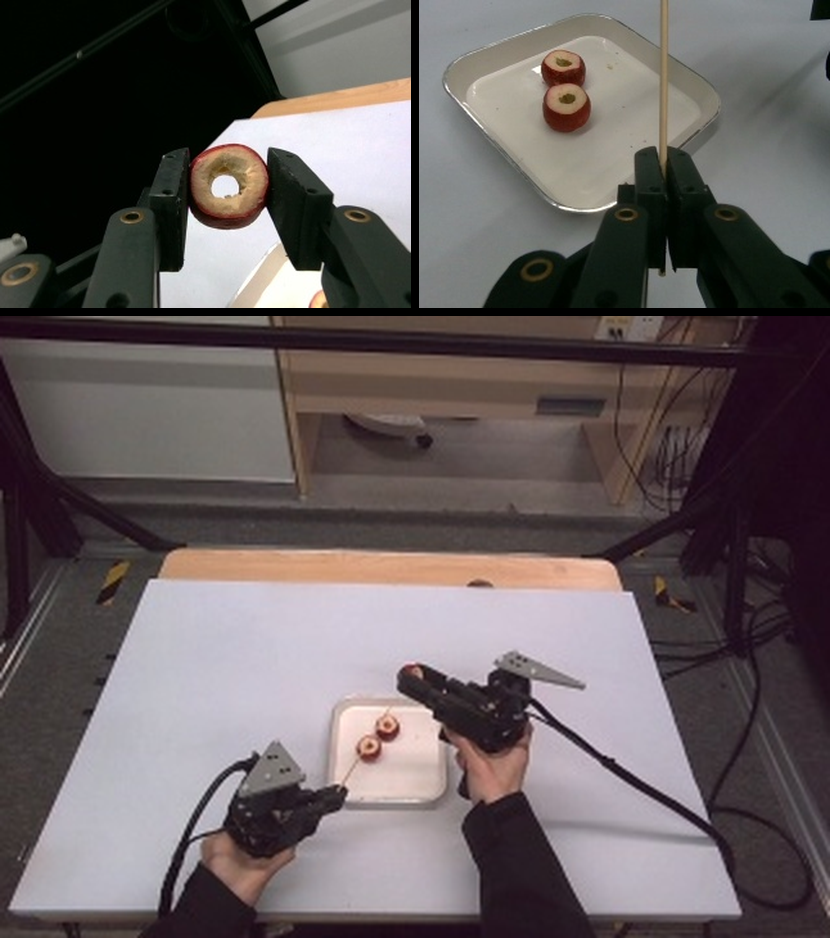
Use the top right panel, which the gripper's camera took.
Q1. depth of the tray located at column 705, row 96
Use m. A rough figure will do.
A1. It's about 0.22 m away.

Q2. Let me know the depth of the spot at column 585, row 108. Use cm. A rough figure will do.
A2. Close to 18 cm.

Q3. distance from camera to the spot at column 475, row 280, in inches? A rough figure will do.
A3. 5 in or so.

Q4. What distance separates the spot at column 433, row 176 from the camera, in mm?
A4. Looks like 159 mm.

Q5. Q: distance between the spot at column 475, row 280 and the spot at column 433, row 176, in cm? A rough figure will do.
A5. Roughly 7 cm.

